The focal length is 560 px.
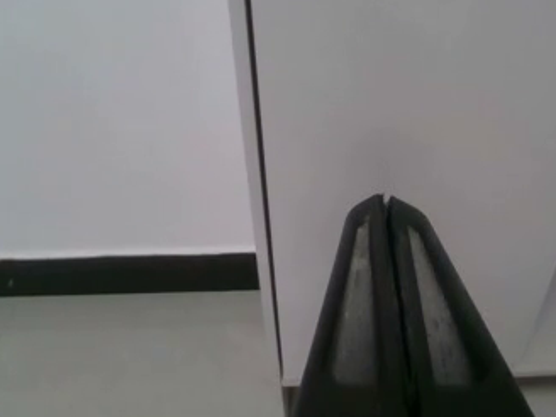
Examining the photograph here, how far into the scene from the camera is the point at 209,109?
2.187ft

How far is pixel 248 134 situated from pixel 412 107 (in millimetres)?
107

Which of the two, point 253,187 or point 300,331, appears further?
point 300,331

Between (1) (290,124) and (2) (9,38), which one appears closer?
(1) (290,124)

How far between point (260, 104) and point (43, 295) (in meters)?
0.616

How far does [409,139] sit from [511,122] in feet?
0.227

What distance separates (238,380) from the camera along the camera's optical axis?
2.394 ft

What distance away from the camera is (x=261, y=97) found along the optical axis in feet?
1.149

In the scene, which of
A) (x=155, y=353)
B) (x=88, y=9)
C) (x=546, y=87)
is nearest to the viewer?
(x=546, y=87)

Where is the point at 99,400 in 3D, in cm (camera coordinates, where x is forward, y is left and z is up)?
(72.5, 22.5, -24.5)

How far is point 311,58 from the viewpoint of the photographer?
0.335 m

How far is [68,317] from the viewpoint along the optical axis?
32.37 inches

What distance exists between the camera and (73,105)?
670 millimetres

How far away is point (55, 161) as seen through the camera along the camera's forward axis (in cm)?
71.6

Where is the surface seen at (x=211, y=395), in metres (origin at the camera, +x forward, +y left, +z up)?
(0.717, 0.084, -0.241)

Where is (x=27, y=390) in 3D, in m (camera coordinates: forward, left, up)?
(0.744, 0.319, -0.236)

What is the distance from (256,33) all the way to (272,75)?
27mm

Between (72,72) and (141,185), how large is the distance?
0.158 meters

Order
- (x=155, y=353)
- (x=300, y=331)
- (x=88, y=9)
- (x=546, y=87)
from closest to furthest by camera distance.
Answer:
(x=546, y=87) → (x=300, y=331) → (x=88, y=9) → (x=155, y=353)

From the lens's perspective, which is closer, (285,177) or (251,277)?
(285,177)

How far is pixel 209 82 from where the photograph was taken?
25.41 inches

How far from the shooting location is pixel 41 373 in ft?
2.497

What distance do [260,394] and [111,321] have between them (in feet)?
0.812
